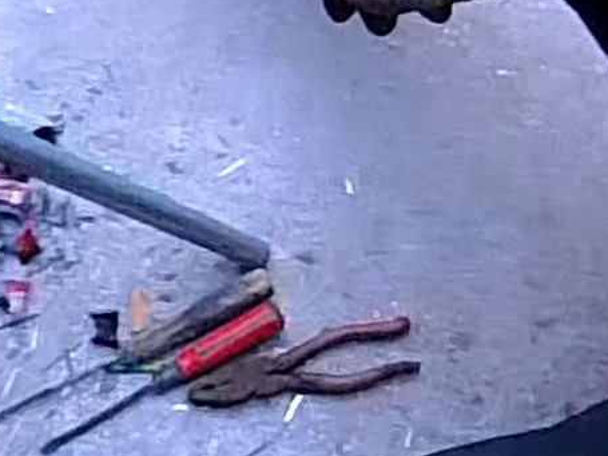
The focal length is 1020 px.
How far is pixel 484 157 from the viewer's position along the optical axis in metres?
0.875

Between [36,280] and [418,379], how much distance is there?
1.037 feet

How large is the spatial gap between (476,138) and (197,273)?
26.7cm

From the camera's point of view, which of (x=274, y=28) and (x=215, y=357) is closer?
(x=215, y=357)

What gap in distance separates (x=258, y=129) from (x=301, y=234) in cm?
10.4

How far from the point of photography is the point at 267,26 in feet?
2.991

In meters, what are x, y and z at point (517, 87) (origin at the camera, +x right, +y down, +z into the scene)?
(0.191, -0.125, 0.896)

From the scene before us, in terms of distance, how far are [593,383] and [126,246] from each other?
39.5 cm

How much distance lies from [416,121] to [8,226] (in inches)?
13.86

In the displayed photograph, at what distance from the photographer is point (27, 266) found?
835 millimetres

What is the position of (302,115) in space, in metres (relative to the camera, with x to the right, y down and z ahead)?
(-0.001, -0.098, 0.887)

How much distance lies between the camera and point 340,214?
85.7 centimetres

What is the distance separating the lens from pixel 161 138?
0.878 metres

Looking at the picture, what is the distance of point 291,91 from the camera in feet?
2.931

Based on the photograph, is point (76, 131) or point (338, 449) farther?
point (76, 131)

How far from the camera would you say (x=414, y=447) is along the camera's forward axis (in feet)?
2.605

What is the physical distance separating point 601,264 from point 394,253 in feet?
0.574

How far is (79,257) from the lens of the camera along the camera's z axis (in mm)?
840

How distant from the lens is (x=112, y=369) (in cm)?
80.7

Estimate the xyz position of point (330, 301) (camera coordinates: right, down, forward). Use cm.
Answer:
(2.2, 5.9, 82.5)

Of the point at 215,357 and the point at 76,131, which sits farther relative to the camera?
the point at 76,131
